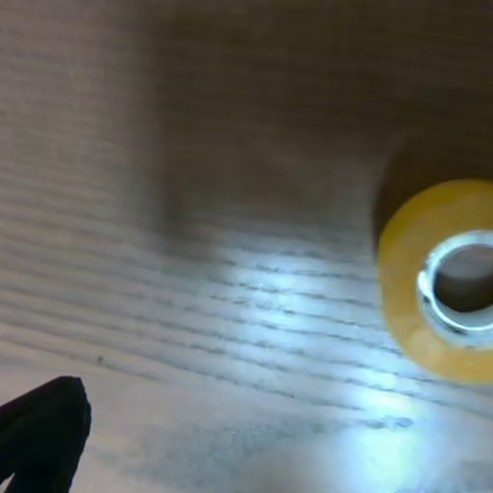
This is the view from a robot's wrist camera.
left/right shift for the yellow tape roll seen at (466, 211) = 0.04 m right
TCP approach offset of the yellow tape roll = 0.03 m
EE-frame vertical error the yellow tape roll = 0.03 m up
